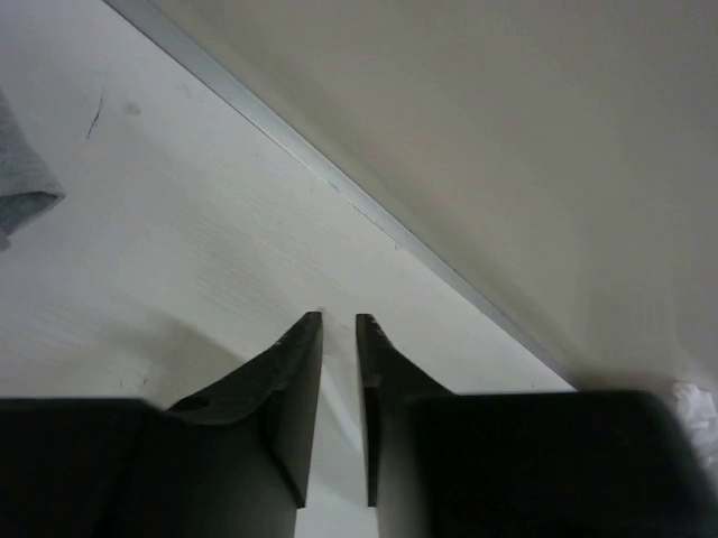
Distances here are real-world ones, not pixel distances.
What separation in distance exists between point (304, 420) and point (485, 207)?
0.29 m

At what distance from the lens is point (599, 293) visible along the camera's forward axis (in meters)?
0.41

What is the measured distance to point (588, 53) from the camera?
226 mm

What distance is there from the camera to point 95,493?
2.9 centimetres

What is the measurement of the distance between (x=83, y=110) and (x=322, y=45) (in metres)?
0.14

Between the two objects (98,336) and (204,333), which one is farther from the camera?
(204,333)

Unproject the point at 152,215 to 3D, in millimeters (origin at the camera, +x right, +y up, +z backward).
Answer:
(-107, 32, -233)

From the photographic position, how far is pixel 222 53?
11.39 inches

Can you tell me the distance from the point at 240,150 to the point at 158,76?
6.1cm

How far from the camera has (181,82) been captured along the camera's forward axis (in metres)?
0.26

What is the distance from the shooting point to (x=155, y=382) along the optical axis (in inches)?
8.67

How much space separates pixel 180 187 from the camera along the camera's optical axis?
0.25 meters

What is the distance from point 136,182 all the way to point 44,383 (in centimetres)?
10.7

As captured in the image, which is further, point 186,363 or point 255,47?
point 255,47

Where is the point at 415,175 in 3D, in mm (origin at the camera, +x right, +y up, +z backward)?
(51, 78, -343)

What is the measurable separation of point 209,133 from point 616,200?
27.7 cm

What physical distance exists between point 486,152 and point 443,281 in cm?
13.7

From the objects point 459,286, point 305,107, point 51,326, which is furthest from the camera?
point 459,286

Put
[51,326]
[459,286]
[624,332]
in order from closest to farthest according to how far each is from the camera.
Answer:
[51,326], [459,286], [624,332]

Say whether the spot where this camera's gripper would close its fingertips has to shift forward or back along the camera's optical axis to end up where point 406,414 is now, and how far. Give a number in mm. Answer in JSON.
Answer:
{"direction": "back", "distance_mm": 111}

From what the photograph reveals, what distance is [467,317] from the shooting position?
421 mm

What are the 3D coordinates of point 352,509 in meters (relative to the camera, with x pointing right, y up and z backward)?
(0.001, -0.156, -0.290)

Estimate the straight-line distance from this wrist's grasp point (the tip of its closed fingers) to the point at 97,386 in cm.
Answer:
13.0

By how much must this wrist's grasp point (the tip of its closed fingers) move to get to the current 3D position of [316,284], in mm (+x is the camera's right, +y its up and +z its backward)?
(-18, 11, -152)

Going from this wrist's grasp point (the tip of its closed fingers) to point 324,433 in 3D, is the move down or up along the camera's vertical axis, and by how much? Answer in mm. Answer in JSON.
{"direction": "down", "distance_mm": 87}

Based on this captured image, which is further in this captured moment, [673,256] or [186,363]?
[673,256]

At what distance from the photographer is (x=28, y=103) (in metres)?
0.20
